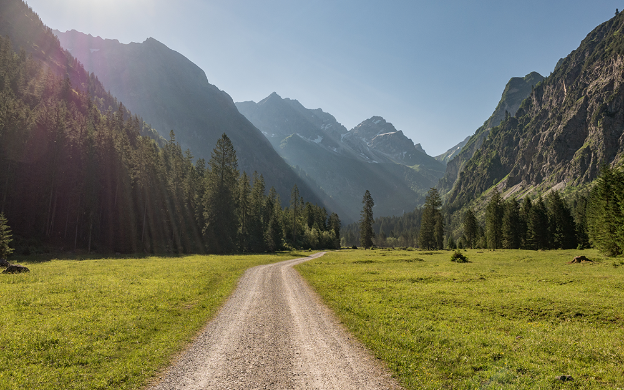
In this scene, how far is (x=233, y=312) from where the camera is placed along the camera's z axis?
59.1ft

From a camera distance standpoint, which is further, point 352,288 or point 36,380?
point 352,288

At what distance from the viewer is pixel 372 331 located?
1374 centimetres

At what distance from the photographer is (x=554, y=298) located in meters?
19.0

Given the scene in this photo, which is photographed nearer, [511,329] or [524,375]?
[524,375]

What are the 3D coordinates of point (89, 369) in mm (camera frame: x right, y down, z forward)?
(-8183, 6404, 9531)

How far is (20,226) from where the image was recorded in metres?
53.7

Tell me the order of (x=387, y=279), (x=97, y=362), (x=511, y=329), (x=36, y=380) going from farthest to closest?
(x=387, y=279) → (x=511, y=329) → (x=97, y=362) → (x=36, y=380)

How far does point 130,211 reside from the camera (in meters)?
64.2

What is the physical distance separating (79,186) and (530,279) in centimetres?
8524

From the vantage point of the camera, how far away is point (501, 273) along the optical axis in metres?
33.8

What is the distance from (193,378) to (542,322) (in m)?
18.6

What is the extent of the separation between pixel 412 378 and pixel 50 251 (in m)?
70.7

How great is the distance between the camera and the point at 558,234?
79.4 m

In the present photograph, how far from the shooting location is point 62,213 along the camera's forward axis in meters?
60.6

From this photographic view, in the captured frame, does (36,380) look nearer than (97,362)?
Yes

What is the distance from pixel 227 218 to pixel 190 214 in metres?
12.2

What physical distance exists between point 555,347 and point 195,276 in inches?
1192

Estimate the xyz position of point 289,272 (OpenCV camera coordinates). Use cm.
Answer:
(-319, 1115, 3734)

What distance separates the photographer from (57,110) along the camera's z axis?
67188mm

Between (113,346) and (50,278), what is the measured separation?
20546mm

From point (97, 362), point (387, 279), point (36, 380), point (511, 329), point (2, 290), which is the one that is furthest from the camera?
point (387, 279)

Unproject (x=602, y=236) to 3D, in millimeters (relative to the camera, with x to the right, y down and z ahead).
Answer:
(59066, 8501, 52688)
